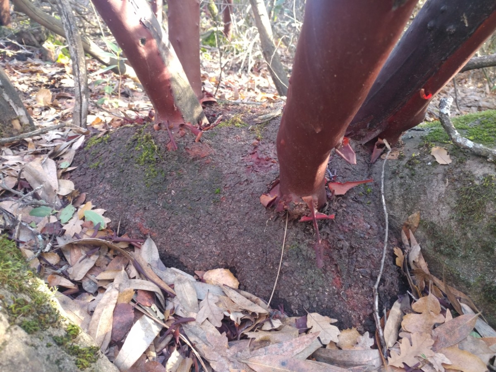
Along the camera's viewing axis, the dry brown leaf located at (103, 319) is 50 centimetres out.
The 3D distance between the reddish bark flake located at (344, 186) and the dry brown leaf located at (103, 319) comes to 41 centimetres.
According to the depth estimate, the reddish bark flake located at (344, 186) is 56 centimetres from the camera.
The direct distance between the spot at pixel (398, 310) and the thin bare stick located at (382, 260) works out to 8 centimetres.
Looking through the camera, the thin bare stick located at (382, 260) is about 55 centimetres away.
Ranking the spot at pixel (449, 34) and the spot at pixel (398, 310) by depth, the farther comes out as the spot at pixel (398, 310).
